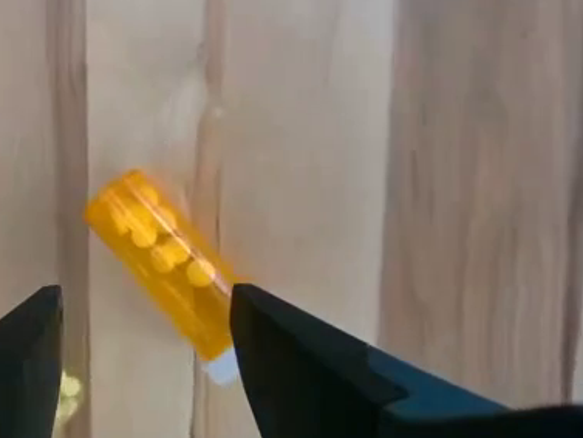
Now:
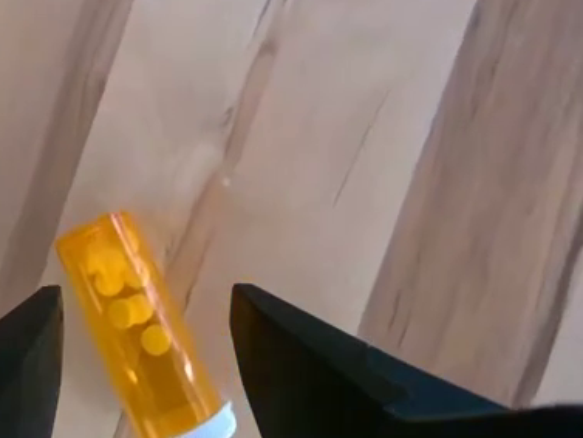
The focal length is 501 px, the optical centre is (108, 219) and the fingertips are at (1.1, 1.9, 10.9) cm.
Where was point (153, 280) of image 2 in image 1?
[180, 224]
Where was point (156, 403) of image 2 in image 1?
[212, 325]
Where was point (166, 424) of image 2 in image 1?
[221, 341]
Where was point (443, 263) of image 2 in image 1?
[451, 119]
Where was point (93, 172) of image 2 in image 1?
[101, 148]
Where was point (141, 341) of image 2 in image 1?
[188, 276]
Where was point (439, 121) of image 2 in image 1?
out of view
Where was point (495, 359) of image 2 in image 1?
[536, 198]
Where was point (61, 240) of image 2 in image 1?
[88, 213]
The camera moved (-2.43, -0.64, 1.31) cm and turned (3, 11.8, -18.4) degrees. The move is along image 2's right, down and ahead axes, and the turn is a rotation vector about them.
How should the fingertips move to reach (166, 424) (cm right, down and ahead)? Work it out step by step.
In image 1: (221, 341)
Lens distortion: small
Corrected for the turn = (221, 341) rotated by (-3, -11.8, 18.4) degrees = (71, 380)
Parallax in x = 71 - 166 = -95 px
Pixels from centre = 71 - 108 = -37 px
Depth = (focal length * move right - pixels from centre * move ahead) / parallax = (501 * (-2.43) - (-37) * 1.31) / (-95) = (-1217.43 - (-48.47)) / (-95) = -1168.96 / (-95) = 12.3 cm
Right of the camera = (x - centre x) * depth / focal length = (166 - 108) * 12.3 / 501 = 1.4 cm
Down from the camera = (y - centre y) * depth / focal length = (424 - 219) * 12.3 / 501 = 5.0 cm
Offset = (right, down, depth) - fingertips = (1.4, 5.0, 12.3) - (1.1, 1.9, 10.9) = (0.3, 3.1, 1.4) cm
Would the fingertips close on that exact spot? no
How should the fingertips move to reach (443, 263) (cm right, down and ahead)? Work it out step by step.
In image 1: (451, 119)
Lens distortion: small
Corrected for the turn = (451, 119) rotated by (-3, -11.8, 18.4) degrees = (325, 240)
Parallax in x = 325 - 443 = -118 px
Pixels from centre = 325 - 108 = 217 px
Depth = (focal length * move right - pixels from centre * move ahead) / parallax = (501 * (-2.43) - 217 * 1.31) / (-118) = (-1217.43 - 284.27) / (-118) = -1501.7 / (-118) = 12.7 cm
Right of the camera = (x - centre x) * depth / focal length = (443 - 108) * 12.7 / 501 = 8.5 cm
Down from the camera = (y - centre y) * depth / focal length = (263 - 219) * 12.7 / 501 = 1.1 cm
Offset = (right, down, depth) - fingertips = (8.5, 1.1, 12.7) - (1.1, 1.9, 10.9) = (7.4, -0.8, 1.8) cm
Would the fingertips close on that exact spot? no
